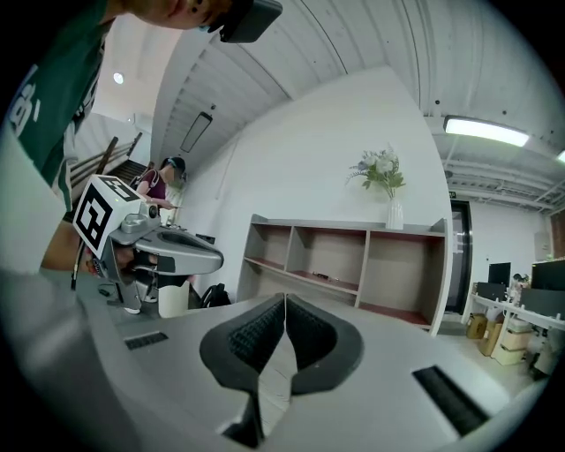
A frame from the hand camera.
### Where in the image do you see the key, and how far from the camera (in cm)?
The camera can't see the key from here.

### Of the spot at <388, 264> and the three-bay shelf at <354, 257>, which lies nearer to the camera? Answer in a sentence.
Looking at the spot at <388, 264> and the three-bay shelf at <354, 257>, the camera sits closer to the spot at <388, 264>.

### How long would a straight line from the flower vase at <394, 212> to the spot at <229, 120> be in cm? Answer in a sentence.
The distance separating the flower vase at <394, 212> and the spot at <229, 120> is roughly 272.4 centimetres.

